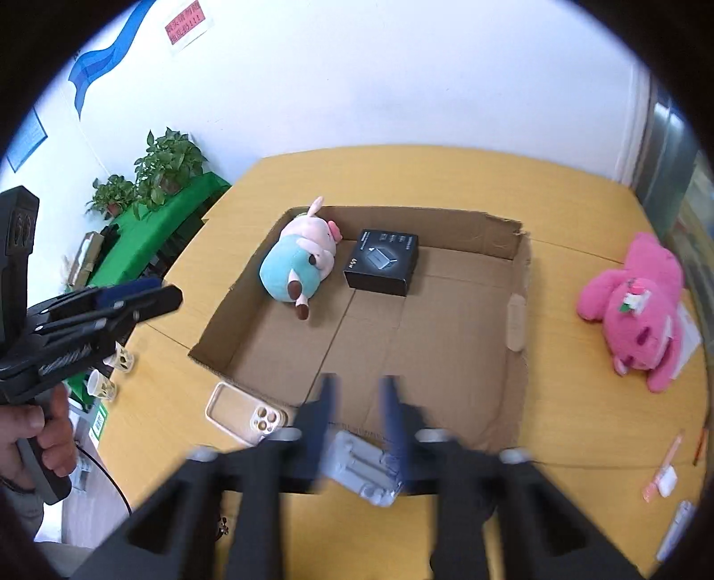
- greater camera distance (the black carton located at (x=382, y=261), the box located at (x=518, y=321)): the black carton
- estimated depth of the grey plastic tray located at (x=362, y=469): 10.5 inches
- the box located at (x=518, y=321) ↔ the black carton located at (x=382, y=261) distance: 8.2 inches
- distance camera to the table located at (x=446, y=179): 22.1 inches
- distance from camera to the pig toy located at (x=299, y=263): 14.8 inches
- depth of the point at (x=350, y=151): 29.8 inches
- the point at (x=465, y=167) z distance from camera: 22.8 inches
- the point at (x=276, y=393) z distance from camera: 14.1 inches
